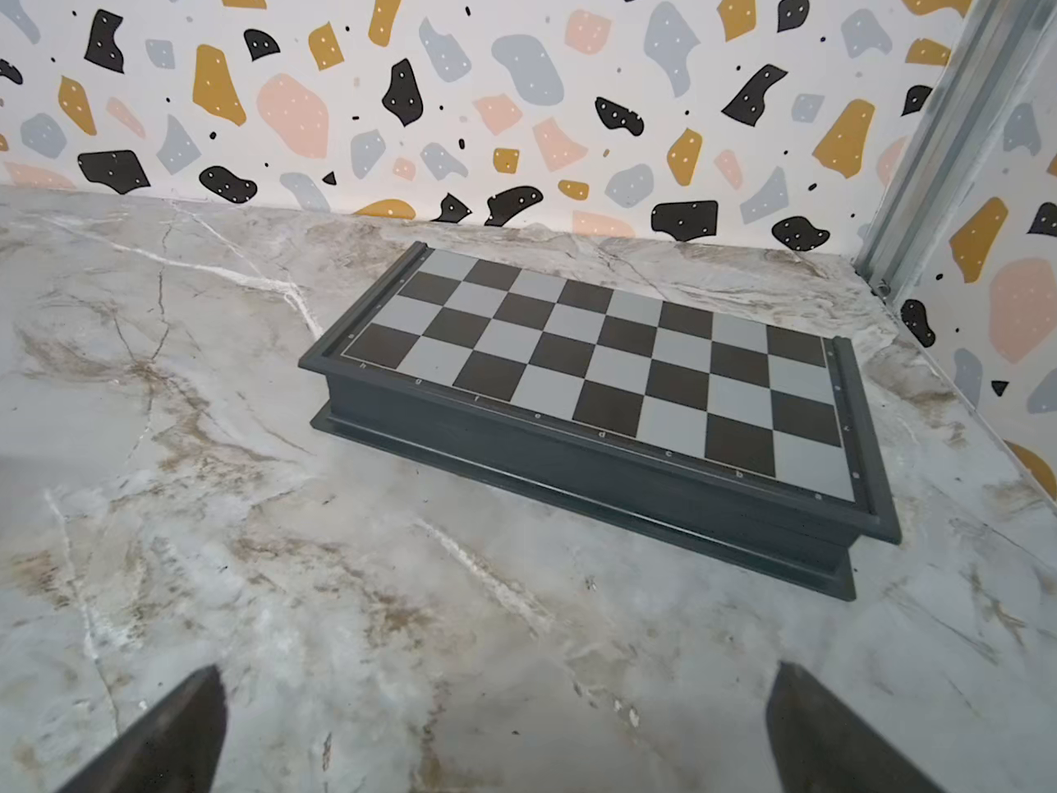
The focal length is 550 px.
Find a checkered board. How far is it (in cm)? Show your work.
Location: (700, 387)
Edges: (371, 308), (839, 422)
Apparent size = sqrt((839 - 371)^2 + (422 - 308)^2) = 482 px
Physical size ≈ 22.5 cm
Distance = focal length * physical size / apparent size = 550 * 22.5 / 482 = 25.7 cm
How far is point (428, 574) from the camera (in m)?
0.218
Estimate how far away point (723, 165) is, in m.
0.446
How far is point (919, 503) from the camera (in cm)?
26.0
